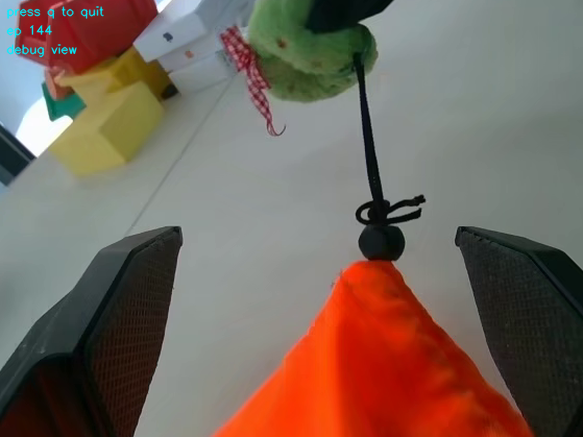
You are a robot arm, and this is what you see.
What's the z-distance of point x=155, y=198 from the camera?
The distance from the camera to point x=155, y=198 is 35.4 cm.
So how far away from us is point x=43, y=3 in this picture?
The camera sees point x=43, y=3 at a depth of 52.4 cm.
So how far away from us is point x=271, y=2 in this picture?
Along the camera's viewing axis, point x=271, y=2 is 15.0 cm out.
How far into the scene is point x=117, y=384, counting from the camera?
Point x=117, y=384 has a depth from the camera of 6.5 cm.
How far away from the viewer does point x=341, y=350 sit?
The camera sees point x=341, y=350 at a depth of 13.8 cm.
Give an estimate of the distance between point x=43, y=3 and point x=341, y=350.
A string stretched from point x=43, y=3 to point x=341, y=350 would measure 61.3 cm.
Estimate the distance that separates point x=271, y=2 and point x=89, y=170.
Going straight from point x=271, y=2 to point x=89, y=170 covers 40.2 cm.
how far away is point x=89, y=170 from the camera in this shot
From the lens, point x=89, y=170 is about 47.8 cm away.
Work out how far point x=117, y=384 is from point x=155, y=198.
distance from point x=117, y=384 to point x=155, y=198 is roughly 30.5 cm
